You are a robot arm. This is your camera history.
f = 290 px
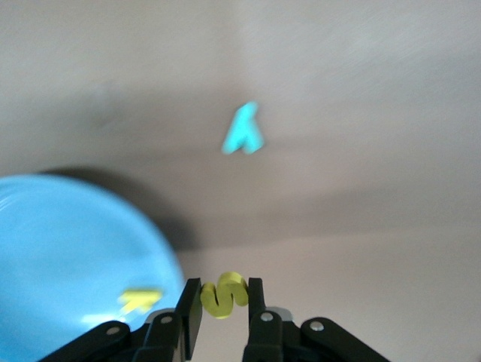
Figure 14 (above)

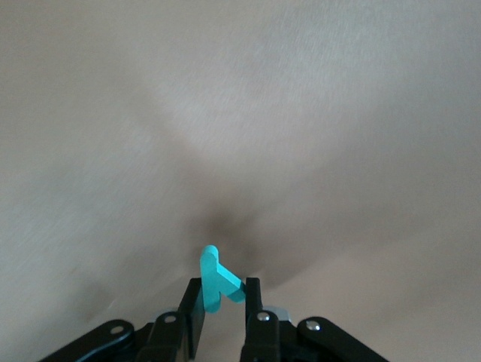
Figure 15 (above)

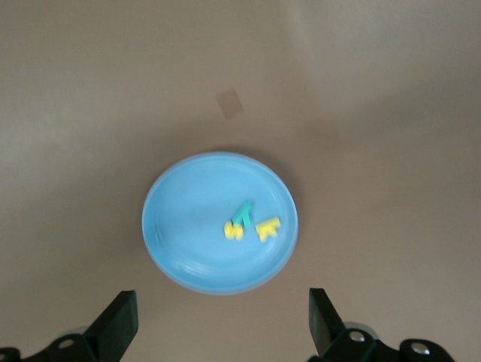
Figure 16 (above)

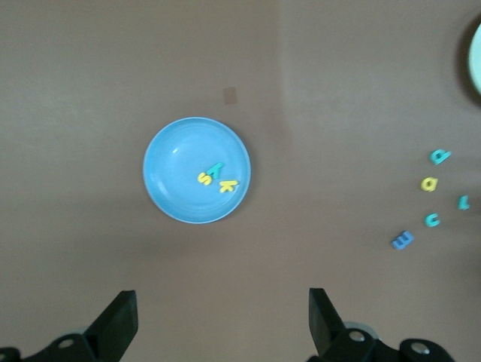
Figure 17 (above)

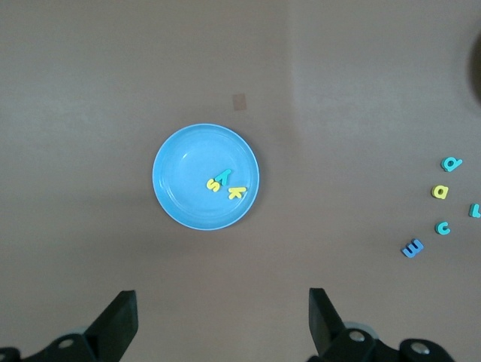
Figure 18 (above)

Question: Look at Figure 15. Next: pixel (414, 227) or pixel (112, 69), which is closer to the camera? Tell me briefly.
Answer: I'd say pixel (112, 69).

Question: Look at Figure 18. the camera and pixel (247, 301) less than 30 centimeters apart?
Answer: No

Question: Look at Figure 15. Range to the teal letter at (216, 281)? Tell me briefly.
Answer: Somewhere near 14.3 centimeters.

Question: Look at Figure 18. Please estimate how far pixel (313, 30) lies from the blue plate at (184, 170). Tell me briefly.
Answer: Estimated: 34.6 centimeters.

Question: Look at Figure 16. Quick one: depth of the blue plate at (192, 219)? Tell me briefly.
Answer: I'd estimate 38.6 centimeters.

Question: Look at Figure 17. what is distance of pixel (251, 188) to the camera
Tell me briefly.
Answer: I'd estimate 56.6 centimeters.

